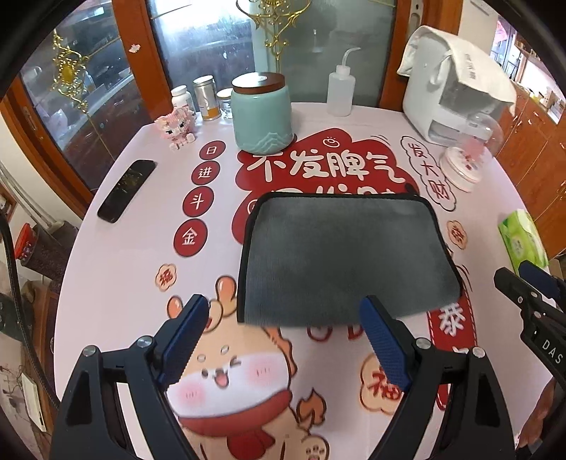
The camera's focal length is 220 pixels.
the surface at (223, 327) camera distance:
240mm.
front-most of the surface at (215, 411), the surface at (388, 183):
The surface at (215, 411).
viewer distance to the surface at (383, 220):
293mm.
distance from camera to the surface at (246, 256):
268mm.
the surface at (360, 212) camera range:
302mm.
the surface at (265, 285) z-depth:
244mm.
